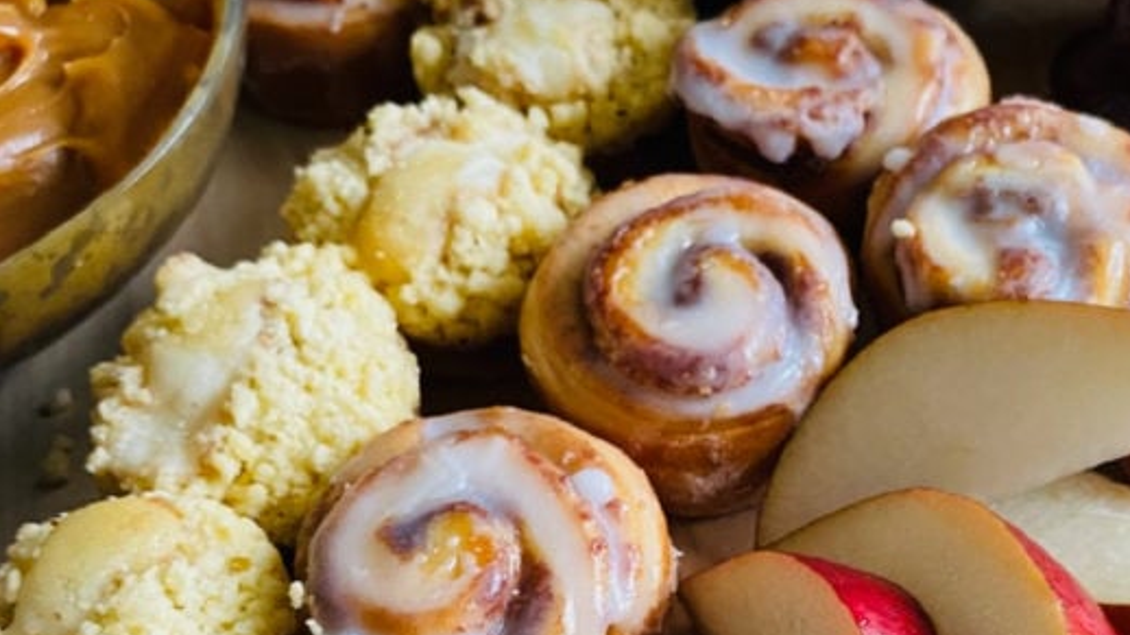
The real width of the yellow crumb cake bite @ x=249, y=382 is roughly 4.4 centimeters.
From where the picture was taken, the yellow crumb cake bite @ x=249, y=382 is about 39.9 centimeters away.
